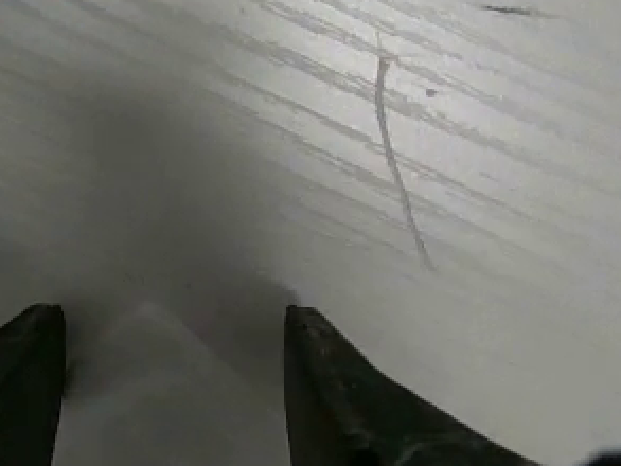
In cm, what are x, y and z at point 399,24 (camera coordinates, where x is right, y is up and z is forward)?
(1.5, 3.6, 14.6)

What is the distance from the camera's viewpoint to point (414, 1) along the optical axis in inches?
5.75

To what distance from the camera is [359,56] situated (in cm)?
14.6

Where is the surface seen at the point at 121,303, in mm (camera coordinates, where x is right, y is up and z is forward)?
(-34, -13, 148)

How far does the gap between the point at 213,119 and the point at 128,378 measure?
0.050m

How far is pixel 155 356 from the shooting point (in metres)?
0.151

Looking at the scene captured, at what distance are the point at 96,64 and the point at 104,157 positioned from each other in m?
0.016

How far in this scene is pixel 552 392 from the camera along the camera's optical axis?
165 mm

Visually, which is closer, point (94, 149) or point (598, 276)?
point (94, 149)

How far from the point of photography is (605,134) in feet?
0.514

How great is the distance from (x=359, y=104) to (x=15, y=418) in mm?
78

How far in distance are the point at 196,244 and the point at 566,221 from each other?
68 mm

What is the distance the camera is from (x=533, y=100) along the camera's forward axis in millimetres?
153

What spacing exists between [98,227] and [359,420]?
0.070m

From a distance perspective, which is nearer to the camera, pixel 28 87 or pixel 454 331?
pixel 28 87

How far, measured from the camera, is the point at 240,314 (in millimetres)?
152

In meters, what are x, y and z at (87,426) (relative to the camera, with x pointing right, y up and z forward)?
(-0.041, -0.036, 0.152)

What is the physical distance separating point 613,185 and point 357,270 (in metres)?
0.049

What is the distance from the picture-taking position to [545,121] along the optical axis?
0.154m

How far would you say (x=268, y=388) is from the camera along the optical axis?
15.6 centimetres
